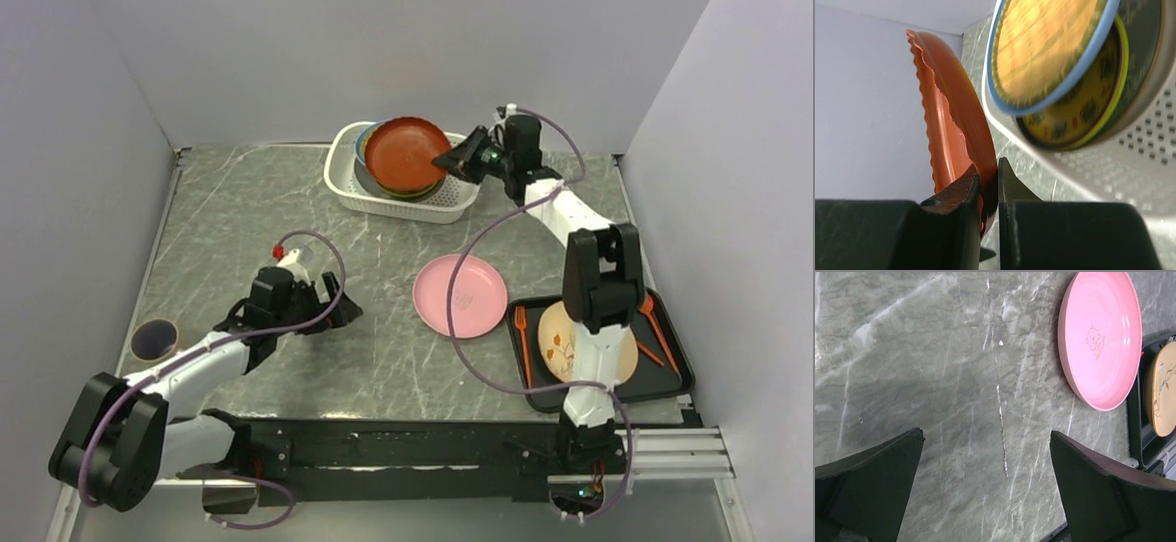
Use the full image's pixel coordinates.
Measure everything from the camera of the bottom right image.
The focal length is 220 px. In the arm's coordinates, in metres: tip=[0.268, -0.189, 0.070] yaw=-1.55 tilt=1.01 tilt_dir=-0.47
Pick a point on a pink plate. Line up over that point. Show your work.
Pink plate: at (1100, 336)
Spot straight below the gripper: (948, 425)
Offset right in the image ≈ 0.235 m
Offset up in the image ≈ 0.118 m
Image right, in the arm's axes = (cos(yaw), sin(yaw)) = (cos(-1.55), sin(-1.55)) = (0.021, -1.000)
Image up, in the arm's axes = (-sin(yaw), cos(yaw)) = (1.000, 0.021)
Move = offset right × image right + offset up × image up = 0.235 × (0.021, -1.000) + 0.118 × (1.000, 0.021) = (0.123, -0.233) m
New position = tip + move = (0.268, -0.189) + (0.123, -0.233) = (0.391, -0.422) m
Length of the move = √(0.123² + (-0.233)²) = 0.263 m
Lined up before the move (within 0.02 m)? 0.263 ≥ 0.02, so no
